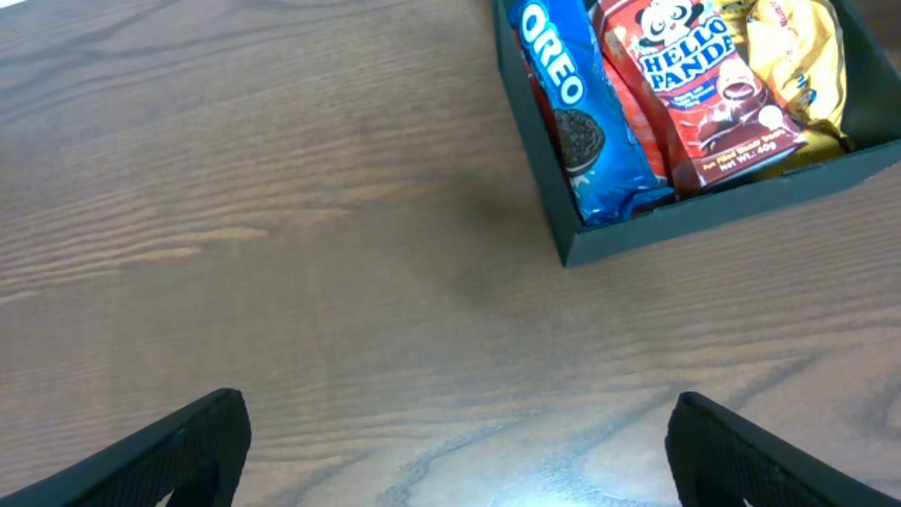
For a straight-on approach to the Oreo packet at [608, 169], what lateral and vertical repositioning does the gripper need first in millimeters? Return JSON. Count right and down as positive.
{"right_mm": 84, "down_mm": -4}
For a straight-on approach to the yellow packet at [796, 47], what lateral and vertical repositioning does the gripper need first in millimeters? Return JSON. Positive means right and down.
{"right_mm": 209, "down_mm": -64}
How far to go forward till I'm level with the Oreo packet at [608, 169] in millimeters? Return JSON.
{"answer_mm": 172}
